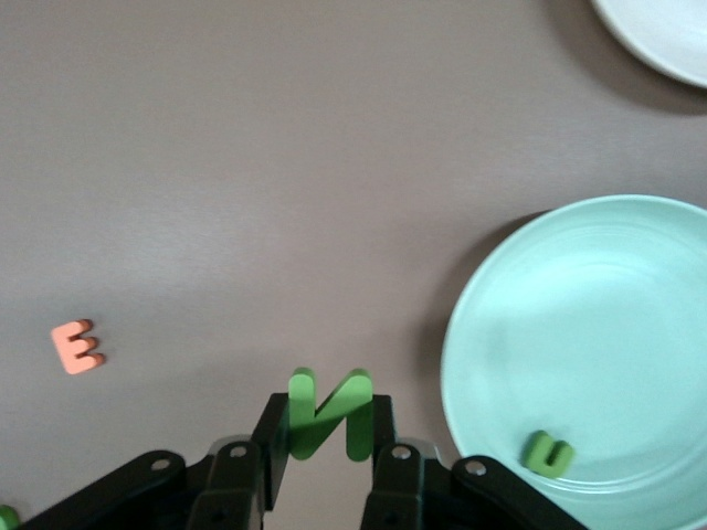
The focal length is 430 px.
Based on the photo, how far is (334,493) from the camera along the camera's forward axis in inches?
10.82

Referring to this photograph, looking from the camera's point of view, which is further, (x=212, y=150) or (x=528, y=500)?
(x=212, y=150)

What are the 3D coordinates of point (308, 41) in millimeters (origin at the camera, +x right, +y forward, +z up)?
(-29, 254, 137)

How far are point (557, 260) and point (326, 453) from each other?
0.186 meters

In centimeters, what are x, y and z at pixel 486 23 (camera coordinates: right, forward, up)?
(7.6, 25.0, 14.5)

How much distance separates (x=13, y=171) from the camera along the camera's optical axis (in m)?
0.267

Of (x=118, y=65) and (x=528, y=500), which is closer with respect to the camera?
(x=528, y=500)

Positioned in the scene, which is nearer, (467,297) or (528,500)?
(528,500)

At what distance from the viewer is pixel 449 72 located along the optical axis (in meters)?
0.253

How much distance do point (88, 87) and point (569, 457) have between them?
369 millimetres

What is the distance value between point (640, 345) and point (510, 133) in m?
0.149

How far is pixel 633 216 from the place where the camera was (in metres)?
0.240

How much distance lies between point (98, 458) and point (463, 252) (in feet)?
0.891

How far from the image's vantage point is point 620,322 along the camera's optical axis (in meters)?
0.255

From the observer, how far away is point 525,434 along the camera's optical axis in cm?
26.0

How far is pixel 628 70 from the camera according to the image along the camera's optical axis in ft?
0.816

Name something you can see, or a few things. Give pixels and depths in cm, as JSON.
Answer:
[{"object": "green plate", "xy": [586, 343], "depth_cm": 25.7}]

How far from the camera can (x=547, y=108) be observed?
252mm
